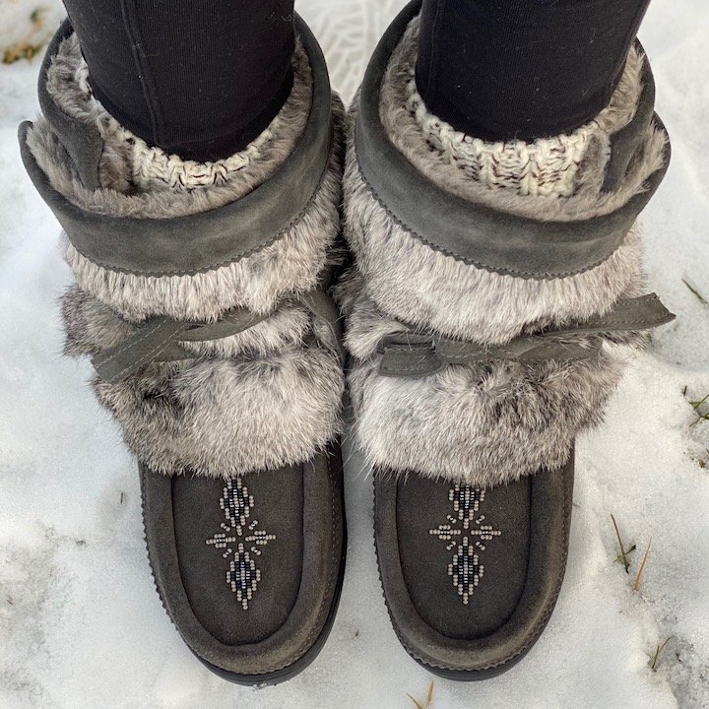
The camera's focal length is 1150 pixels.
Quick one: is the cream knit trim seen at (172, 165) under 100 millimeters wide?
yes
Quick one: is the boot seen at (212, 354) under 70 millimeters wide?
no
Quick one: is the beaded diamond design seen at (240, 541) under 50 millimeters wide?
yes
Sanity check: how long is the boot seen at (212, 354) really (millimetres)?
approximately 331 millimeters
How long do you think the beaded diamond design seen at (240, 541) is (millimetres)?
approximately 66 millimeters
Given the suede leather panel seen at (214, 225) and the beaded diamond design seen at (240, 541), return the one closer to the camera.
the suede leather panel
